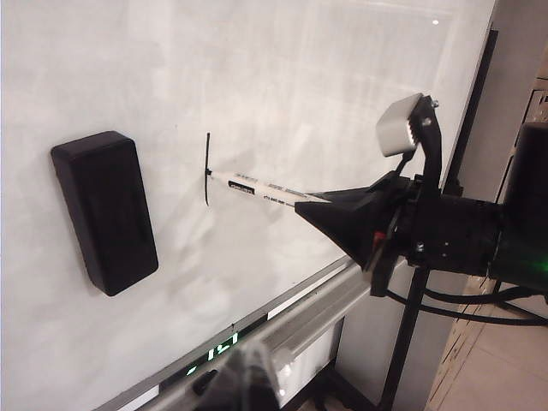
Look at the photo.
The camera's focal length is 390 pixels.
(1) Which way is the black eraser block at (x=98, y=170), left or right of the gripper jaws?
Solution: left
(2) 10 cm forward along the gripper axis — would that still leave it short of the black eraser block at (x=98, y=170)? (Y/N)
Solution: Y
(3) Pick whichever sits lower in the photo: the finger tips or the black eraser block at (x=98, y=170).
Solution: the finger tips
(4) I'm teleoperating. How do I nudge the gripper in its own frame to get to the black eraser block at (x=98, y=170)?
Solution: left: 11.9 cm, down: 2.9 cm, forward: 18.1 cm
